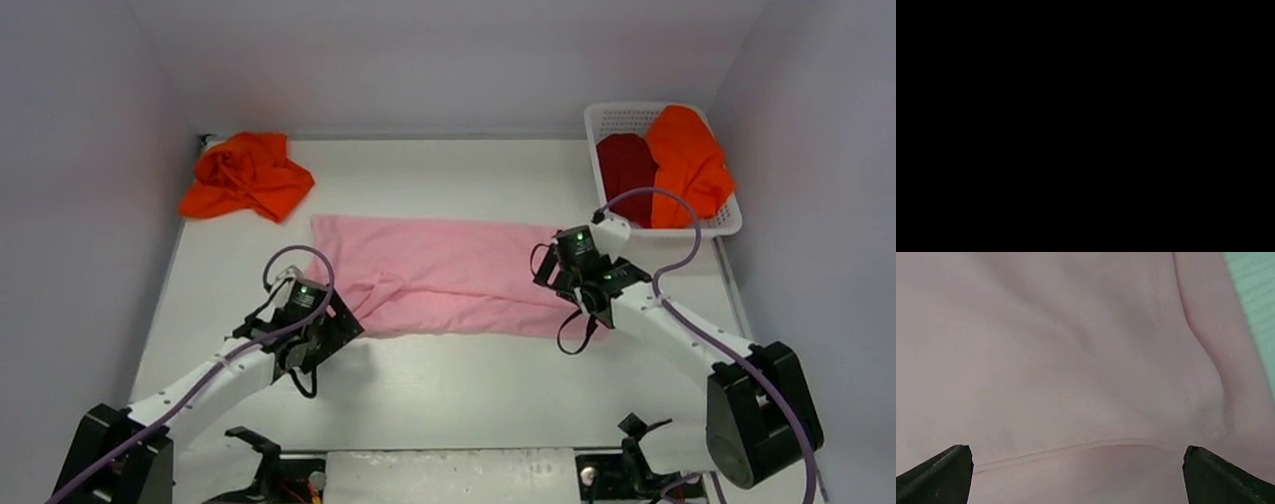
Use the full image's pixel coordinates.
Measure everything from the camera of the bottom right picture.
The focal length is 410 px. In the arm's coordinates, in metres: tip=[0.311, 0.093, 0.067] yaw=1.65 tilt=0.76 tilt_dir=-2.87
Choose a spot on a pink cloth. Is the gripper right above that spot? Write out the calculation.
Pink cloth: at (1008, 327)
Where the gripper would land: (1099, 424)
Offset right in the image ≈ -0.049 m
Offset up in the image ≈ 0.050 m
Image right, in the arm's axes = (cos(yaw), sin(yaw)) = (cos(1.65), sin(1.65)) = (-0.079, 0.997)
Image up, in the arm's axes = (-sin(yaw), cos(yaw)) = (-0.997, -0.079)
Move = offset right × image right + offset up × image up = -0.049 × (-0.079, 0.997) + 0.050 × (-0.997, -0.079) = (-0.046, -0.053) m
Goal = tip + move = (0.311, 0.093) + (-0.046, -0.053) = (0.265, 0.040) m
Length of the move = √((-0.046)² + (-0.053)²) = 0.070 m
Lined up (within 0.02 m)? 0.070 ≥ 0.02, so no
